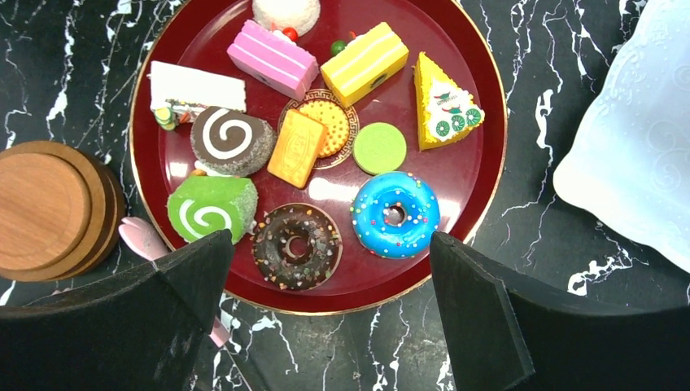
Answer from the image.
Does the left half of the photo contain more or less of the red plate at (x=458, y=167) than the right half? less
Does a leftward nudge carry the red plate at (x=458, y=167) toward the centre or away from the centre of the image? toward the centre
